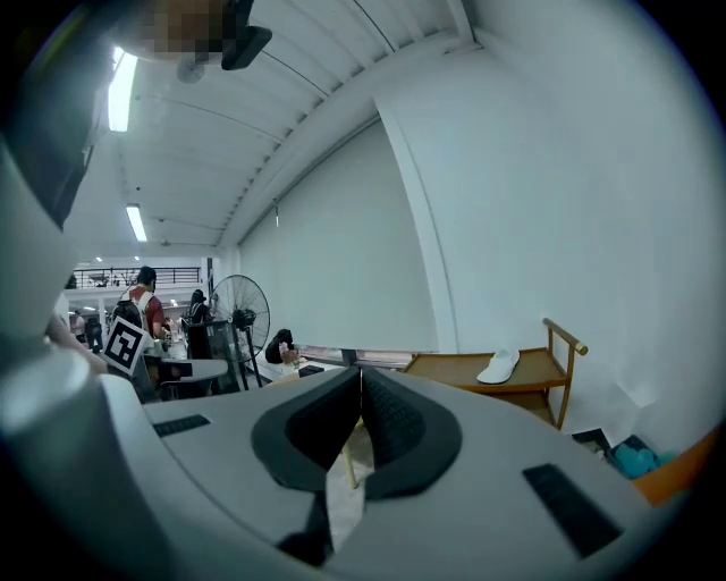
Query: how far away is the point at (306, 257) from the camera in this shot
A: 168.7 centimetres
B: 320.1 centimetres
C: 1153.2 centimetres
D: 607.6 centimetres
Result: A
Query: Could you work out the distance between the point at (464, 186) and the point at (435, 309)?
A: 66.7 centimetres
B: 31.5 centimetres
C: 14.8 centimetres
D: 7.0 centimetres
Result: A
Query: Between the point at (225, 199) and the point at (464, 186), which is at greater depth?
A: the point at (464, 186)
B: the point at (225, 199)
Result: B
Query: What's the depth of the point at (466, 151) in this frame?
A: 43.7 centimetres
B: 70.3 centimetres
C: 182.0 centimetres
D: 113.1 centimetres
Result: B
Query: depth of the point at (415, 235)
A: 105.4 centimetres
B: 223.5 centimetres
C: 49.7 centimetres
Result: A
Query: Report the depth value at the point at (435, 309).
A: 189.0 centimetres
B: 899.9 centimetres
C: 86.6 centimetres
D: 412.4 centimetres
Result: C
